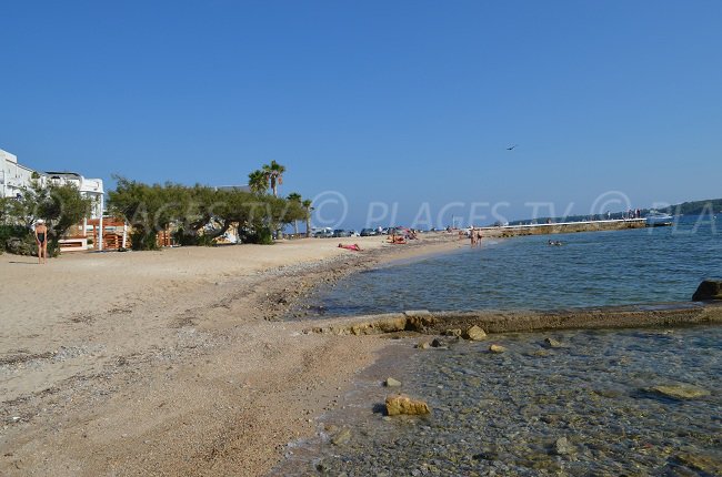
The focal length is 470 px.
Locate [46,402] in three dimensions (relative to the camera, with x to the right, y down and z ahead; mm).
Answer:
(-4158, 2163, 6215)

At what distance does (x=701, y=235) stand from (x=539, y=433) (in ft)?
210

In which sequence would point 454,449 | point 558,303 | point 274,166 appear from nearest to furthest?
1. point 454,449
2. point 558,303
3. point 274,166

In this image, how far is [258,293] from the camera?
17.7m

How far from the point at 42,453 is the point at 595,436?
5.96m

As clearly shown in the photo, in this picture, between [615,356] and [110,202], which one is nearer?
[615,356]

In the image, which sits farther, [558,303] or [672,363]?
[558,303]

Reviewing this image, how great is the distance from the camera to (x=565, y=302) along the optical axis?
14742mm

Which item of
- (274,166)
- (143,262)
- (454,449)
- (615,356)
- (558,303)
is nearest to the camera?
(454,449)

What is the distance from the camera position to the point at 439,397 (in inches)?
262

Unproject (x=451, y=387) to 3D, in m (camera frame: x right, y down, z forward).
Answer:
(1.36, 2.24, 7.05)

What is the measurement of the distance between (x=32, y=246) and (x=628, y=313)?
27105 mm

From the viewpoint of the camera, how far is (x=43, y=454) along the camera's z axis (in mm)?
4816

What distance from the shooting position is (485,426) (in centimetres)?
564

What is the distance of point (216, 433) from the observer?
5406mm

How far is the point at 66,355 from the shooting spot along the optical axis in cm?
838

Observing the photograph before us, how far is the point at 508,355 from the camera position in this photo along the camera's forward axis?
879cm

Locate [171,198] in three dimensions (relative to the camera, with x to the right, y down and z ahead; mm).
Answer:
(-13592, -2910, 33781)

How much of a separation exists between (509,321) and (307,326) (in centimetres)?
474

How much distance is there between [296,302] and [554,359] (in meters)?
9.58

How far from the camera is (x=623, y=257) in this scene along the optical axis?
30.6 m

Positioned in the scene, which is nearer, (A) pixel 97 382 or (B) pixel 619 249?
(A) pixel 97 382

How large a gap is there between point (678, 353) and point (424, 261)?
26.5 meters
